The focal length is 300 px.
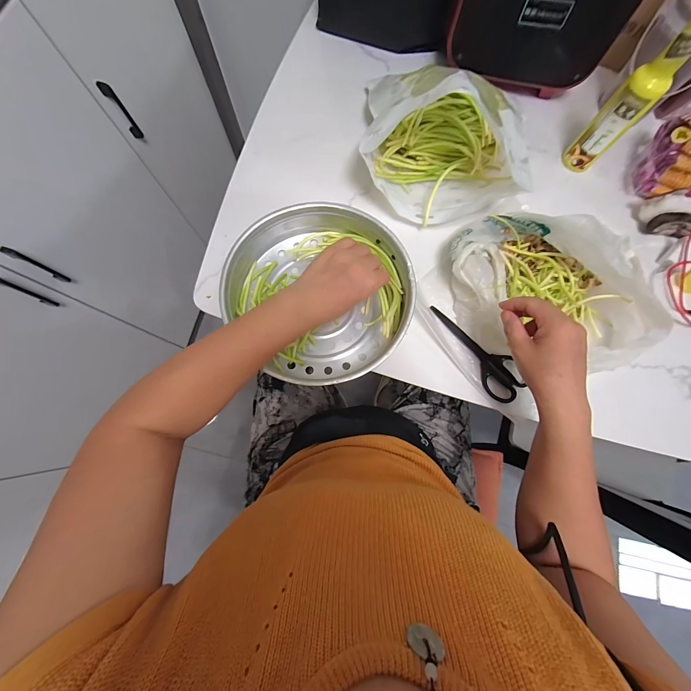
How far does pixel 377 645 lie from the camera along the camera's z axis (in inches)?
6.21

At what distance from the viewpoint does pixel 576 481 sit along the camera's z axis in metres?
0.302

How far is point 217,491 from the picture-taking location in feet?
3.844

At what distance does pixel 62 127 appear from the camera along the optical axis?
21.62 inches

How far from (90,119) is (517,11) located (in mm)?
792

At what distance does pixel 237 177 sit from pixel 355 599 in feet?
1.925

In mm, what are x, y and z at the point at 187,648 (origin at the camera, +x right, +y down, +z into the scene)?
(-82, 156, 152)

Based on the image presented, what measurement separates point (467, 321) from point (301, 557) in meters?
0.368

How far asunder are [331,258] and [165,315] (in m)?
0.791

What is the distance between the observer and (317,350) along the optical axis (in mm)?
443

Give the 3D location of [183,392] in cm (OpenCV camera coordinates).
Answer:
(-15.6, 4.5, 28.4)

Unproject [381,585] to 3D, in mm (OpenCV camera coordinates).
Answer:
(24, 161, 198)

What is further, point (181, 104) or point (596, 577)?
point (181, 104)

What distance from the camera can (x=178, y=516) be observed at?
106.7 centimetres

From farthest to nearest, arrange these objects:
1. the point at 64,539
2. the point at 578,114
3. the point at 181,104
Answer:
the point at 181,104 > the point at 578,114 > the point at 64,539

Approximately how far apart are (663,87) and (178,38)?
40.38 inches

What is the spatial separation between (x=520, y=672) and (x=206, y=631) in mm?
172

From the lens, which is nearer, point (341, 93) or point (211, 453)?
point (341, 93)

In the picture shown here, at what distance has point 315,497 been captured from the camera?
10.28 inches

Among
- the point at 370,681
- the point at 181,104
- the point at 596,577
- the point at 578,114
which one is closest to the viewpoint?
the point at 370,681

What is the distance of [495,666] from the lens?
0.163 meters

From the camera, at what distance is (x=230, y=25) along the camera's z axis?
0.841 metres

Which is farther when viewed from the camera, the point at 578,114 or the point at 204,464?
the point at 204,464
